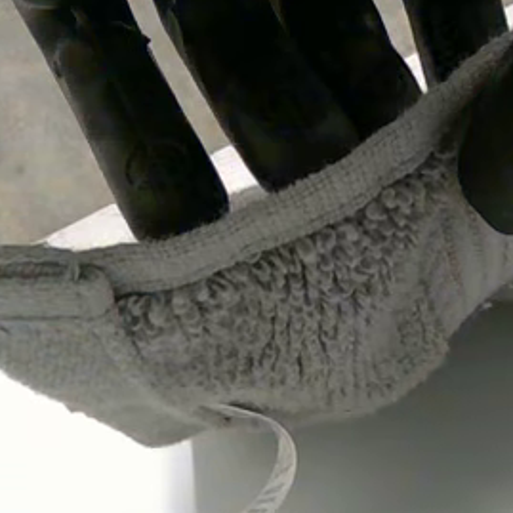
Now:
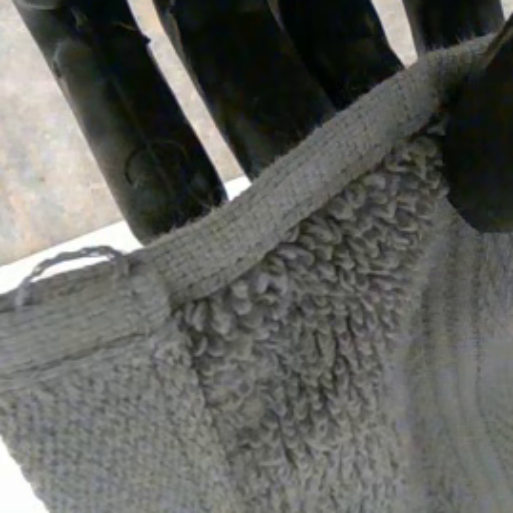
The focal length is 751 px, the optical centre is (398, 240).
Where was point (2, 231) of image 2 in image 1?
out of view
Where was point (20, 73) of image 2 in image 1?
out of view
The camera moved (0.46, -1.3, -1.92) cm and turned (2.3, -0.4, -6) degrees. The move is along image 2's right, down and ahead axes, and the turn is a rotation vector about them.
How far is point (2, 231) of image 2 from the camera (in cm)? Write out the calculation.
In image 1: out of view, so can't triangulate
Estimated depth ≈ 61.3 cm
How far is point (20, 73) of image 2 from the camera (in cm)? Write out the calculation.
In image 1: out of view, so can't triangulate
Estimated depth ≈ 58.0 cm
